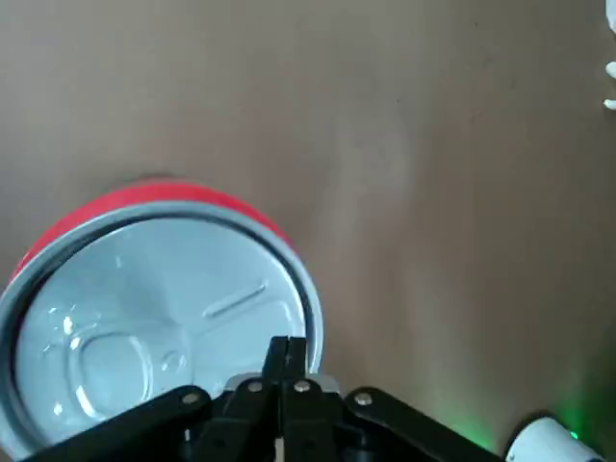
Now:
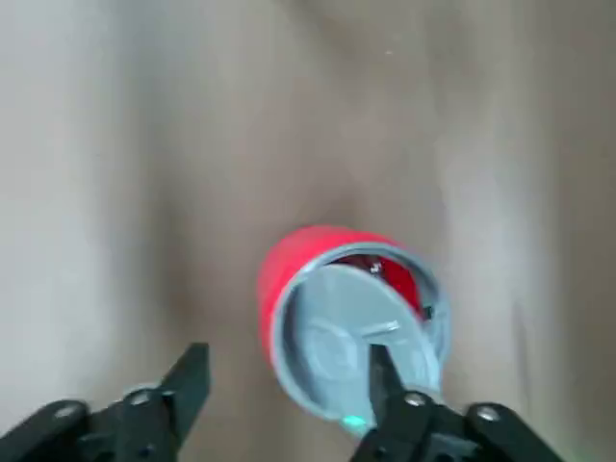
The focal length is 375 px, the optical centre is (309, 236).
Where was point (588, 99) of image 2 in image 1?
[503, 15]
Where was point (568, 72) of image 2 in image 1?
out of view
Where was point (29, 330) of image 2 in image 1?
out of view
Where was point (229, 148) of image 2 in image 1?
out of view
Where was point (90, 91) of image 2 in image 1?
out of view
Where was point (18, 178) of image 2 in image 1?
out of view
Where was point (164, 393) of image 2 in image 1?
on the gripper
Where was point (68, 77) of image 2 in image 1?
out of view
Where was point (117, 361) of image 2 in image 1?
out of view
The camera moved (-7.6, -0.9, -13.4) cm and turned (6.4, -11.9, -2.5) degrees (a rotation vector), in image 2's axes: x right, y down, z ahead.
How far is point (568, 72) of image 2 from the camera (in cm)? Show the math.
In image 1: out of view, so can't triangulate
Estimated depth ≈ 58.0 cm
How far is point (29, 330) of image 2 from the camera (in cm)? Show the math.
In image 1: out of view, so can't triangulate
Estimated depth ≈ 47.5 cm
